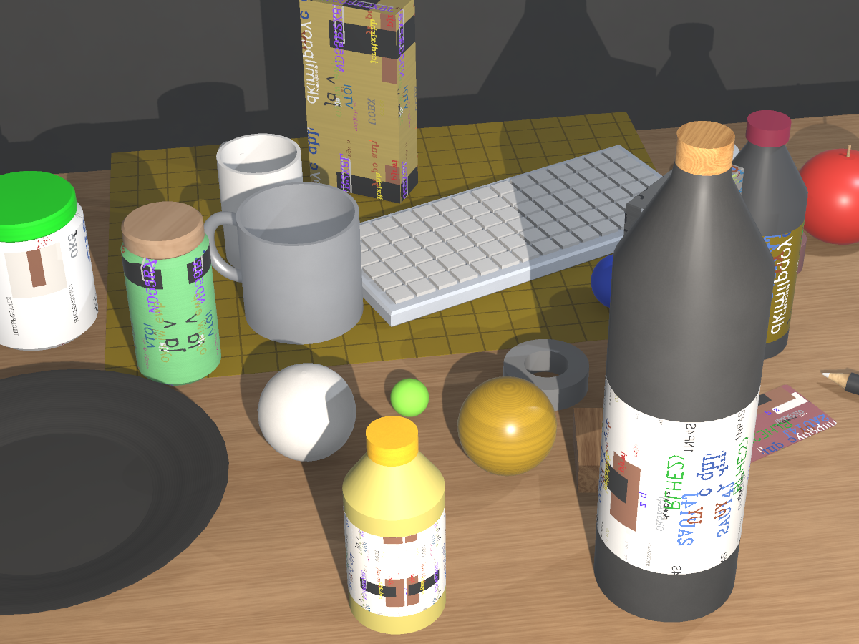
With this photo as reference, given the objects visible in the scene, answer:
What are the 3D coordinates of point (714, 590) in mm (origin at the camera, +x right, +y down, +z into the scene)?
(172, 162, 986)

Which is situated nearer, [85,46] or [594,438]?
[594,438]

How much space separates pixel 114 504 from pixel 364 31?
45.3cm

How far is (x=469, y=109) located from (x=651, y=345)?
3.133 ft

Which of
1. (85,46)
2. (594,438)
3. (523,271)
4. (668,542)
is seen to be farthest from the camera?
(85,46)

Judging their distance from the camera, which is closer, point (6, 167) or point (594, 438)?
point (594, 438)

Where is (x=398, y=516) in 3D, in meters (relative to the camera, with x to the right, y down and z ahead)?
(-0.018, 0.111, 0.933)

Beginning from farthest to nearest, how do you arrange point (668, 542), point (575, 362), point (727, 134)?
point (575, 362)
point (668, 542)
point (727, 134)

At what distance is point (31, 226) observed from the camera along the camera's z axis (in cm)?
116.6

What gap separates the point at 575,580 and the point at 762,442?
192 mm

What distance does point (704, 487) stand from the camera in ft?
3.053

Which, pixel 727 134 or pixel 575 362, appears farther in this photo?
pixel 575 362

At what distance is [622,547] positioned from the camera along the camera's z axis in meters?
0.974

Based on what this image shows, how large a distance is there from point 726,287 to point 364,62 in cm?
55.3

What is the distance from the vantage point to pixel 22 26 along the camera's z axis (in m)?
1.678

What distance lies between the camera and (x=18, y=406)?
115.2 cm

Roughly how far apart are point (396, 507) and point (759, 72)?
3.419 feet

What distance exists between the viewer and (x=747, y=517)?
3.500 feet

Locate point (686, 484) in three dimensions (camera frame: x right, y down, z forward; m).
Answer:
(0.146, 0.092, 0.927)

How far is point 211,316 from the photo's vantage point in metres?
1.173

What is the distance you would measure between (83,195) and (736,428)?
0.707 metres

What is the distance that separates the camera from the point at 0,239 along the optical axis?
46.03 inches

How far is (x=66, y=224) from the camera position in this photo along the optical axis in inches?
46.75
